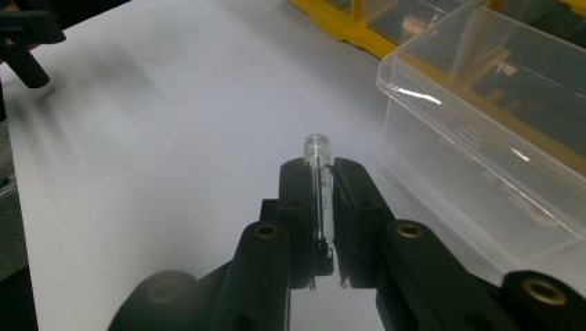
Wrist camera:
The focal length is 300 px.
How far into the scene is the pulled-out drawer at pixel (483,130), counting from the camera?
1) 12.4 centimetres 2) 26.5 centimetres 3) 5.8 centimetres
1
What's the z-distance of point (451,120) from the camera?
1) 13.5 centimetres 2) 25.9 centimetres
1
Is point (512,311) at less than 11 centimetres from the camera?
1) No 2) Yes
2
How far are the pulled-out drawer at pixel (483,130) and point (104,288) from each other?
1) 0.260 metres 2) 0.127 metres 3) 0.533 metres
1
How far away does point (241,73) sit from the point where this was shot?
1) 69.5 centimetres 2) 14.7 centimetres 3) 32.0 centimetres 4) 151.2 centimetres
3
